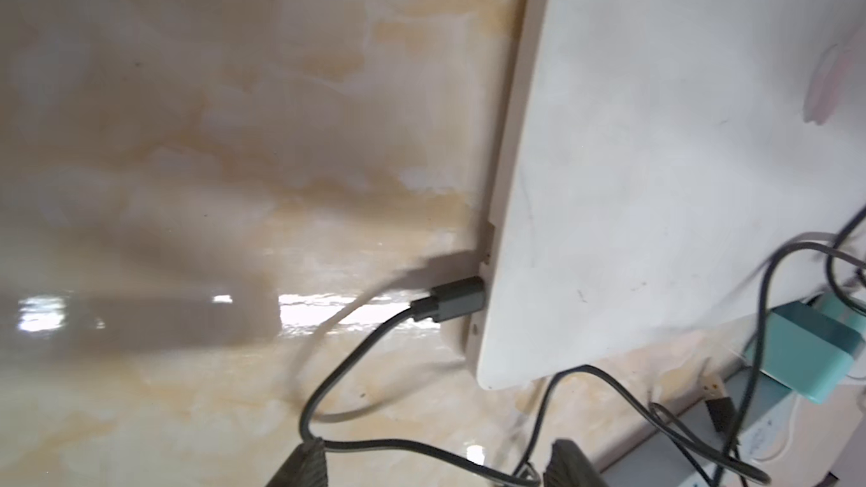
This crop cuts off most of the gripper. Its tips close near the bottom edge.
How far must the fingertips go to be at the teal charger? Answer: 274 millimeters
